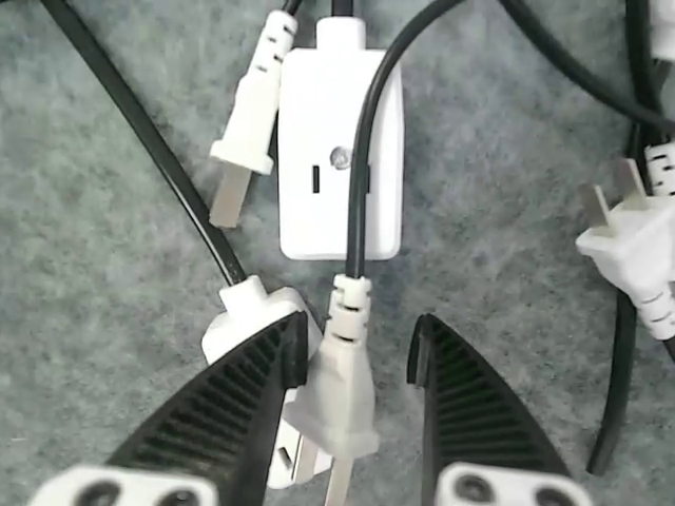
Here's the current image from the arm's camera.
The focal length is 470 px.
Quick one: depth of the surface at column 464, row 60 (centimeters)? About 12.6 centimeters.
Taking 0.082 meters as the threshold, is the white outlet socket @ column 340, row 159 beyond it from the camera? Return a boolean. True
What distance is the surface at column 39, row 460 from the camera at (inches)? About 5.7 inches.
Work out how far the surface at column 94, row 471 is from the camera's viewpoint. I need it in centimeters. About 7.3 centimeters.
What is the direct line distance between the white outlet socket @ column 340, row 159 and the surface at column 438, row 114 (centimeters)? About 3.5 centimeters.
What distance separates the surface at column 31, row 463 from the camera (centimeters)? About 14.4 centimeters.
